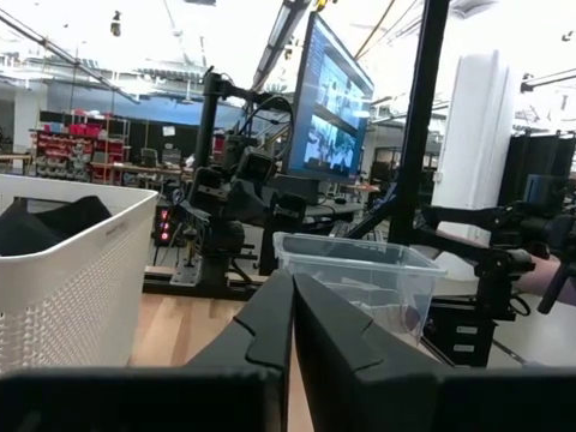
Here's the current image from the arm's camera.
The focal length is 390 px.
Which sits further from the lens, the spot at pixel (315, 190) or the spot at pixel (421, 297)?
The spot at pixel (315, 190).
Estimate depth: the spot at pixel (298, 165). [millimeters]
1048mm.
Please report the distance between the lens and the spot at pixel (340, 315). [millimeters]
79mm.
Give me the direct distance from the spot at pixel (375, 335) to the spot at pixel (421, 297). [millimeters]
567mm.
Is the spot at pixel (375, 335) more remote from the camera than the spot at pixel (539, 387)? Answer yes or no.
Yes.
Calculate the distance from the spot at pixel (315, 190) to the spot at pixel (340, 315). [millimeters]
1085mm.
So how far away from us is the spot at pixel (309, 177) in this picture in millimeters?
1124mm.
